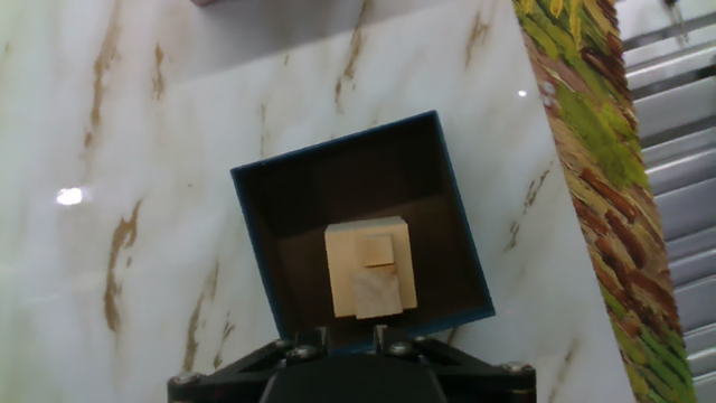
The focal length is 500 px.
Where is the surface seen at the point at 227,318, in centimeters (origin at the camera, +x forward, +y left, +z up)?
(41.7, 11.0, -10.0)

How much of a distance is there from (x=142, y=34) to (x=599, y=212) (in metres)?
0.39

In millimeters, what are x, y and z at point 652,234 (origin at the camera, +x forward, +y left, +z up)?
(411, -236, -30)

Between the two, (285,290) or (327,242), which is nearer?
(327,242)

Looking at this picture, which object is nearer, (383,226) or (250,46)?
(383,226)

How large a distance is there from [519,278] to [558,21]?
20.7cm

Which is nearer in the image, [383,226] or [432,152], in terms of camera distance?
[383,226]

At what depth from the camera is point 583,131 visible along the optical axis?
40.7cm

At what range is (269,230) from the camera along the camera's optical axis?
0.40 metres

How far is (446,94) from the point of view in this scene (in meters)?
0.41

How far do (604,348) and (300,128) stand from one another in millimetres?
307

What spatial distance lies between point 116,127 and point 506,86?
0.31 meters

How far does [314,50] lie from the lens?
0.41 m

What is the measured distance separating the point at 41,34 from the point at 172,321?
254 millimetres

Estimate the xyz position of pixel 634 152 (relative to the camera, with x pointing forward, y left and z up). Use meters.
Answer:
(0.408, -0.220, 0.035)

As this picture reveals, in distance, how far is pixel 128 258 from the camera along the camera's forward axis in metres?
0.41

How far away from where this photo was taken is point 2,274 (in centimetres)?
41.5

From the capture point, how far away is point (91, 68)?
0.41 meters

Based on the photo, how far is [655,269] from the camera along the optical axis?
0.41m

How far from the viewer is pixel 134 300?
16.38 inches

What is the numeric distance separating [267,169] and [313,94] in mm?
75
